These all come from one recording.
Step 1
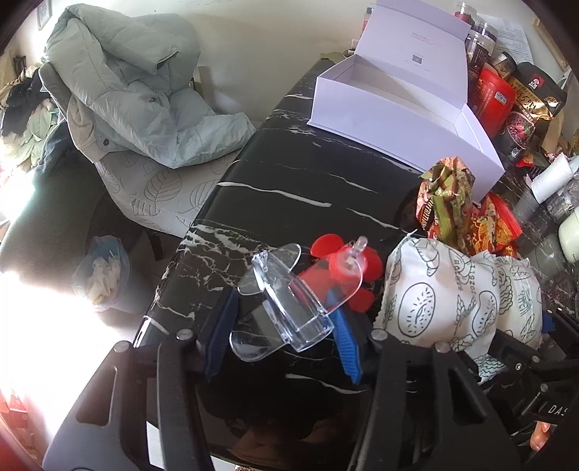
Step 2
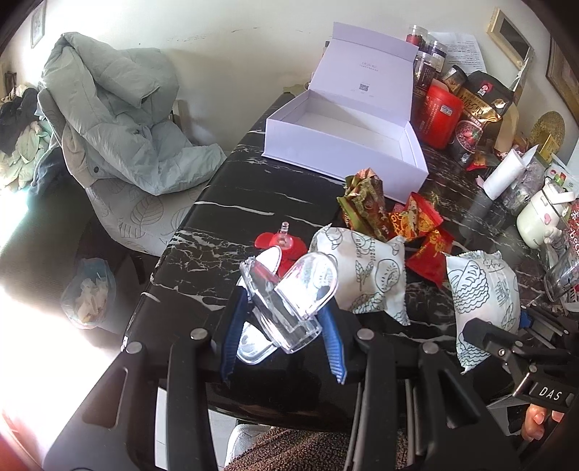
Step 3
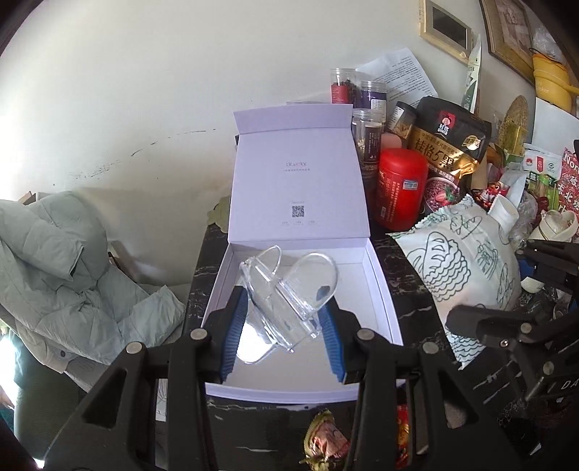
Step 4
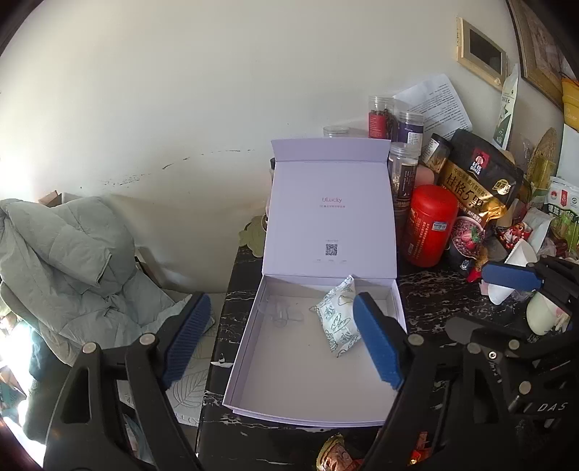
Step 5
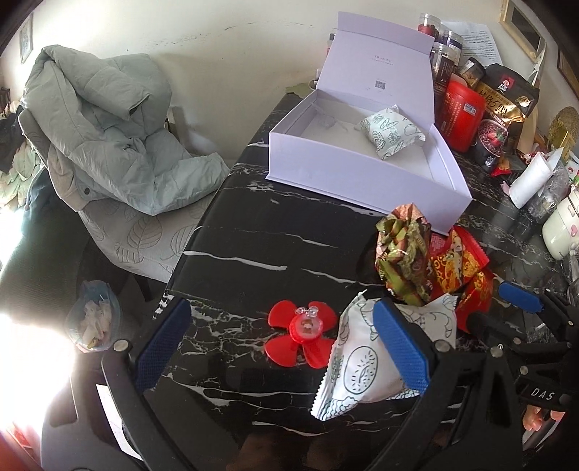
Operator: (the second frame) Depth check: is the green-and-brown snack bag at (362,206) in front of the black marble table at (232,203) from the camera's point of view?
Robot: yes
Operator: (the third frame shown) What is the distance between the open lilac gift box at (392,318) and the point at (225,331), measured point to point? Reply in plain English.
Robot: Measured in 3D, the distance from the open lilac gift box at (392,318) to the point at (225,331) is 21.9 centimetres.
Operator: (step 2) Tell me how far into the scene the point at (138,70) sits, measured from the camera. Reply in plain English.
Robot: From where the picture was taken, the point at (138,70) is about 43.7 centimetres away.
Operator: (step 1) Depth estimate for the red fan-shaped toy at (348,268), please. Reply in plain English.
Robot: The z-distance from the camera to the red fan-shaped toy at (348,268) is 11.1 centimetres.
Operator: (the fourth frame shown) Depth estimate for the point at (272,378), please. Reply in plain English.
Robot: The distance from the camera to the point at (272,378) is 27.0 centimetres.
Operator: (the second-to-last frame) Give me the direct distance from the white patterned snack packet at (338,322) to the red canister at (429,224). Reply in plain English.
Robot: The vector from the white patterned snack packet at (338,322) to the red canister at (429,224) has a length of 24.4 centimetres.
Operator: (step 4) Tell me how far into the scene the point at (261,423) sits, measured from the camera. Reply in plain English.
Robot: The point at (261,423) sits 21.5 centimetres from the camera.
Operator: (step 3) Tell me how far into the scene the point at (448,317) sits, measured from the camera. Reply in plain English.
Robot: The point at (448,317) has a depth from the camera of 8.7 centimetres.
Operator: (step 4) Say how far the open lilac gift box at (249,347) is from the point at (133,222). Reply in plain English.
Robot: A straight line from the open lilac gift box at (249,347) to the point at (133,222) would be 62.9 centimetres long.
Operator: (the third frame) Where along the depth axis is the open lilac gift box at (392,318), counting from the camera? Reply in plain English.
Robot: The distance from the camera to the open lilac gift box at (392,318) comes out to 22.4 centimetres.
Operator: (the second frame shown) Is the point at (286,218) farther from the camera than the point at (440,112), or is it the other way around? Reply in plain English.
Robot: Of the point at (286,218) and the point at (440,112), the camera is farther from the point at (440,112).
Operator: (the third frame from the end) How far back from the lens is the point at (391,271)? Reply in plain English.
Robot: The range from the camera to the point at (391,271) is 34.3 centimetres.
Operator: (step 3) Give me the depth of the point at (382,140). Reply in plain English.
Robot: From the lens, the point at (382,140) is about 40.0 centimetres away.
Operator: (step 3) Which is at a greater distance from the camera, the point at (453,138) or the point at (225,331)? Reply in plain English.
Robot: Depth comparison of the point at (453,138) and the point at (225,331): the farther is the point at (453,138).
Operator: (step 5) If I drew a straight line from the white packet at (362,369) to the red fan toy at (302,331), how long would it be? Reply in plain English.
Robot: Taking depth into account, the white packet at (362,369) and the red fan toy at (302,331) are 4.2 centimetres apart.
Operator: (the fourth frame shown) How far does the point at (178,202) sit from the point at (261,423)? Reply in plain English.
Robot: The point at (178,202) lies at a distance from the point at (261,423) of about 59.2 centimetres.
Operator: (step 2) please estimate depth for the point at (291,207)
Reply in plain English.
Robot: The point at (291,207) sits 24.9 centimetres from the camera.
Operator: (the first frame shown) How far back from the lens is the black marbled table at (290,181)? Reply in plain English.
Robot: Measured from the camera, the black marbled table at (290,181) is 18.0 centimetres away.
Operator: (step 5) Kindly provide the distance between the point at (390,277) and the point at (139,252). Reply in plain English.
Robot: The real-world distance between the point at (390,277) and the point at (139,252) is approximately 57.7 centimetres.
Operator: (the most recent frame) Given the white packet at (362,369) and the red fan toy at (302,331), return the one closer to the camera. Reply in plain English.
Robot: In the depth comparison of the white packet at (362,369) and the red fan toy at (302,331), the closer one is the white packet.
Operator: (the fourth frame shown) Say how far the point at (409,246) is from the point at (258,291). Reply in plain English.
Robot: The distance separating the point at (409,246) and the point at (258,291) is roughly 31.2 centimetres.
